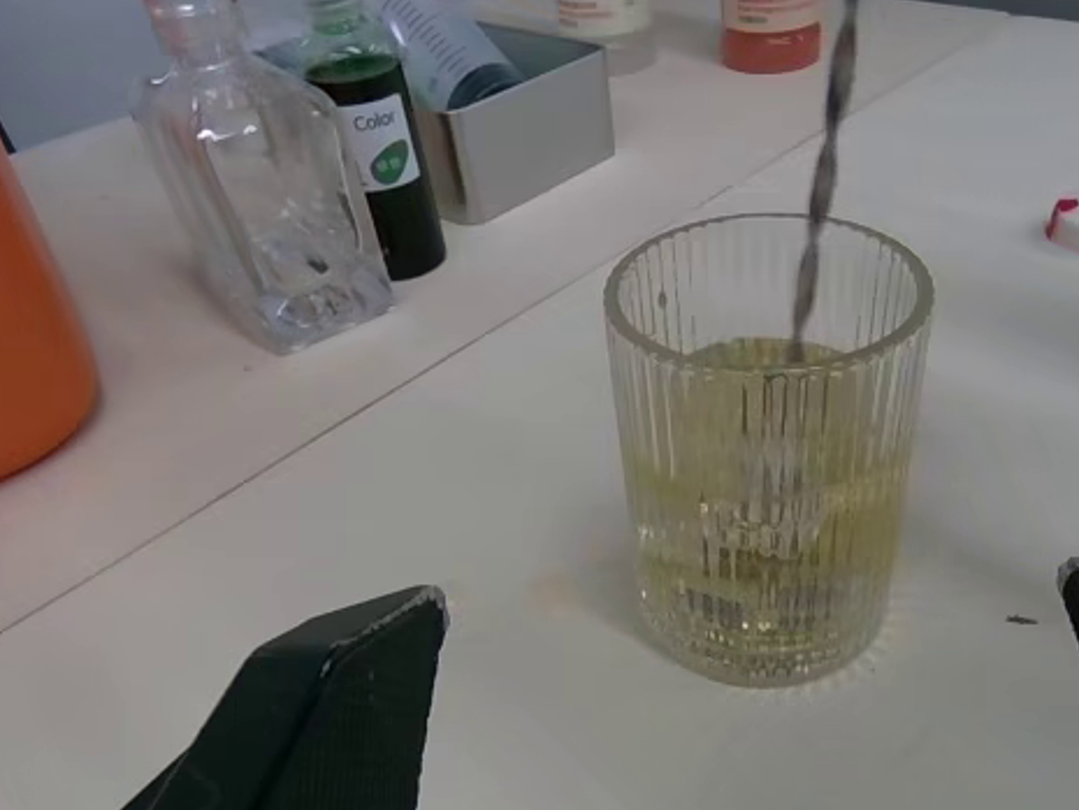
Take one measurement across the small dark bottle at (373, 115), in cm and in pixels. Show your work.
Physical span ≈ 3.0 cm
Opposite edges: (343, 128), (412, 99)
Span in pixels = √((412 - 343)² + (128 - 99)²) = 75 px
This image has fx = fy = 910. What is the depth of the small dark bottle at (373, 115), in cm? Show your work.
Depth = focal length × physical span / span in pixels = 910 × 3.0 / 75 = 36.4 cm
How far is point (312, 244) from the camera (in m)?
0.35
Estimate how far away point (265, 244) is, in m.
0.34
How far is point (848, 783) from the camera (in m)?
0.21
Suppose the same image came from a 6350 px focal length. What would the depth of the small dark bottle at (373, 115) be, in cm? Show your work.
Depth = focal length × physical span / span in pixels = 6350 × 3.0 / 75 = 254.0 cm
